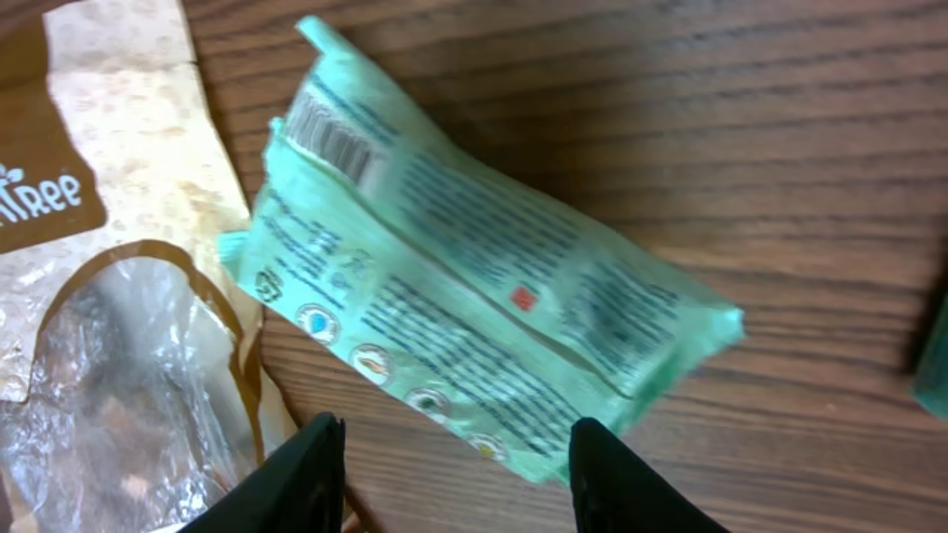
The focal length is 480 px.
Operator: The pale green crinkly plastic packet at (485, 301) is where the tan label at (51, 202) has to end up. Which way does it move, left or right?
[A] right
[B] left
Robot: [A] right
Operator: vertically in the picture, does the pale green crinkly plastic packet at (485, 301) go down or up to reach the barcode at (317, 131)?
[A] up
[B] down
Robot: [A] up
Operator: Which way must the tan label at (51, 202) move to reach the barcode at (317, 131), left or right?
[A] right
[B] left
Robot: [A] right
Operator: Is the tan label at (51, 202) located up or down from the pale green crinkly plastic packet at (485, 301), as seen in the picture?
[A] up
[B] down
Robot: [A] up
